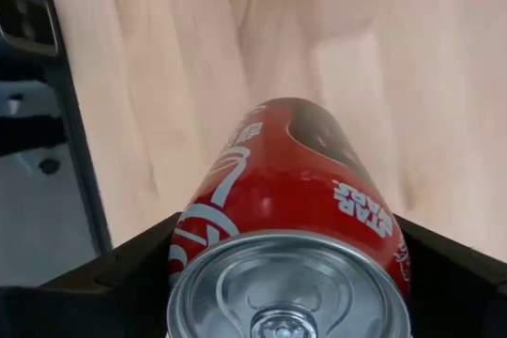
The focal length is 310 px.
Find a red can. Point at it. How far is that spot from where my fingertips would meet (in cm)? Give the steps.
Where the fingertips would meet: at (284, 222), depth ~ 10.9 cm
Red can: at (288, 225), depth ~ 6.3 cm
Forward = object depth - fingertip depth = 6.3 - 10.9 = -4.6 cm
Right of the fingertips ~ -0.4 cm
Down from the fingertips ~ -0.7 cm
Total distance = sqrt(forward**2 + right**2 + down**2) = sqrt((-4.6)**2 + (-0.4)**2 + (-0.7)**2) = 4.7 cm
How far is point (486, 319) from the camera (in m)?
0.060
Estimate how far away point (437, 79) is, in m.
0.190
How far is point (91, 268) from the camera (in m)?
0.065
